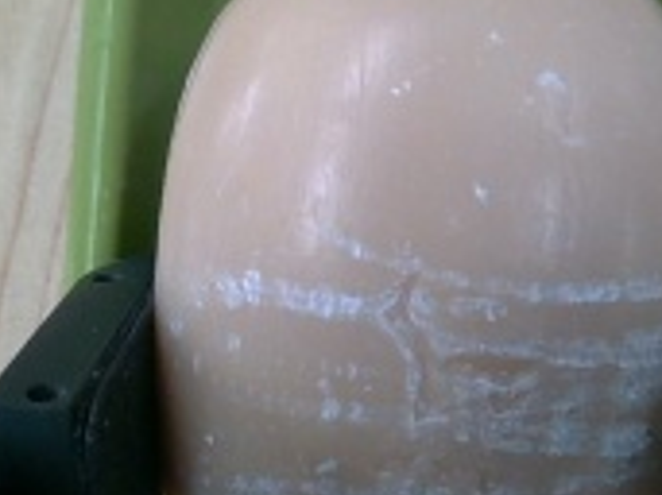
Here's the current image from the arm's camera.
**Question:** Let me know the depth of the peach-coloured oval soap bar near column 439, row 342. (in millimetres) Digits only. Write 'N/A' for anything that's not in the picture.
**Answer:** 68

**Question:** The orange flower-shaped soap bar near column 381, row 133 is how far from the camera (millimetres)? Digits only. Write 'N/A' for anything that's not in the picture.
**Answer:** N/A

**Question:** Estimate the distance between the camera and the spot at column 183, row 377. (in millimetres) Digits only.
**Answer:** 77

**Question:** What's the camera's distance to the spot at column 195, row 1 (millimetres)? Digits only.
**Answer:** 110

